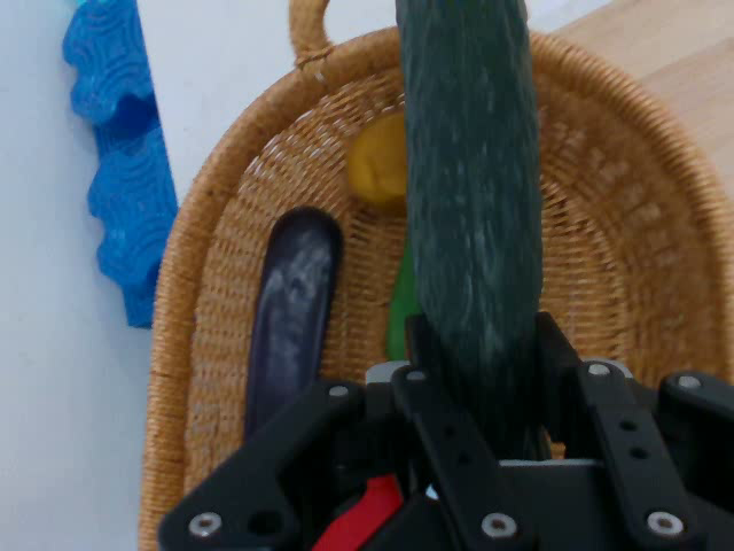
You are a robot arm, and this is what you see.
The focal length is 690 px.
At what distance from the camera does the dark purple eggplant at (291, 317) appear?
34 centimetres
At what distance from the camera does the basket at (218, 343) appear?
35 centimetres
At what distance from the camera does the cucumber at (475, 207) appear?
17 centimetres
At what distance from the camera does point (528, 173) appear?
17 centimetres
